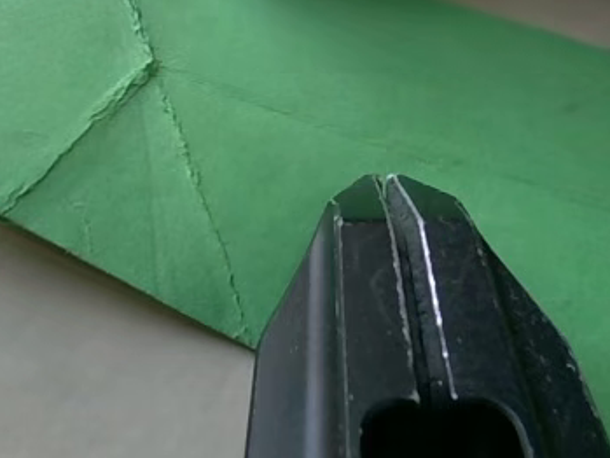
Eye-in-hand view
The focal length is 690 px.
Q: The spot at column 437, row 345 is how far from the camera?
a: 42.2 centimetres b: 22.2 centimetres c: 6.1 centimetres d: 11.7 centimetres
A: c: 6.1 centimetres
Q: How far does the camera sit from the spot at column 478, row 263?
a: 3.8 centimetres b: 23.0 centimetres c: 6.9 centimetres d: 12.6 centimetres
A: c: 6.9 centimetres
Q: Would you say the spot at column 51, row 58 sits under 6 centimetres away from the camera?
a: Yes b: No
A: b: No
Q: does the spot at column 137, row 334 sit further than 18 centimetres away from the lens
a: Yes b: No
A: b: No
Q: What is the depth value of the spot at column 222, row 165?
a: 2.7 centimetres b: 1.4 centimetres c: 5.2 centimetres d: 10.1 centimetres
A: d: 10.1 centimetres
